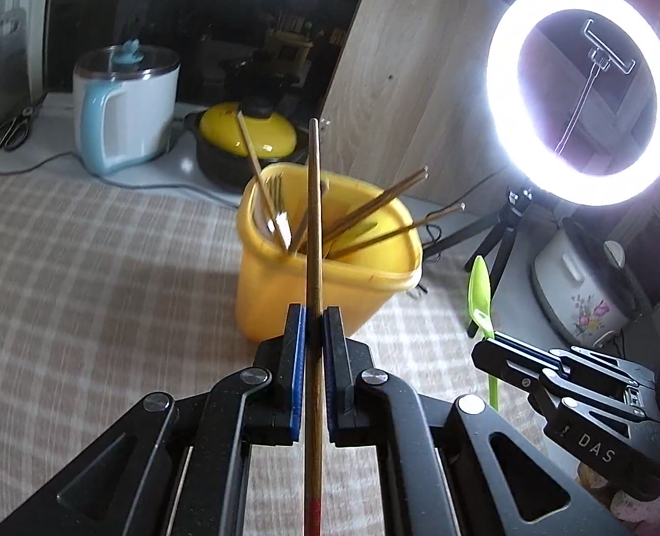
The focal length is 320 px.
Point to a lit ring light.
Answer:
[581,91]

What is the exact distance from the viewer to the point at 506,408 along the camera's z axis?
0.341 m

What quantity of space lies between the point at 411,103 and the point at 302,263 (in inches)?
16.36

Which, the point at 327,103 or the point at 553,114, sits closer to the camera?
the point at 553,114

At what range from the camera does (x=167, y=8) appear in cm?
35.1

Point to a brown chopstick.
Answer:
(313,219)

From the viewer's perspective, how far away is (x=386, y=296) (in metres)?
0.236

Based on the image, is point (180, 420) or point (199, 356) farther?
point (199, 356)

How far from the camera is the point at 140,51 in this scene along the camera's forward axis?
1.067 ft

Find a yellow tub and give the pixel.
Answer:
(305, 290)

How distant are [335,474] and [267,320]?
0.509ft

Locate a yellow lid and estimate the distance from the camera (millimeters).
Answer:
(273, 135), 393 millimeters

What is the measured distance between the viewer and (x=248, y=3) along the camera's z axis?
0.381 metres

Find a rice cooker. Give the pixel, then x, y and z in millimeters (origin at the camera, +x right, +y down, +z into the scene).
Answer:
(576, 290), at (439, 53, 434)

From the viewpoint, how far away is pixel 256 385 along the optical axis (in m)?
0.077

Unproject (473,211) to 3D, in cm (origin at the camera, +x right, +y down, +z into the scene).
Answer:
(33.6, -12.5, 67.3)

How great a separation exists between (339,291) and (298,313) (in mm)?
110

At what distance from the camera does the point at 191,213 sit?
0.371 meters

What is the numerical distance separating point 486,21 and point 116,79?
581 mm

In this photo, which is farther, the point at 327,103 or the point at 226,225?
the point at 327,103

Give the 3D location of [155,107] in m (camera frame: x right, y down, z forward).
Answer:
(-0.237, -0.215, 0.341)

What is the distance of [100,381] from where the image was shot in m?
0.208
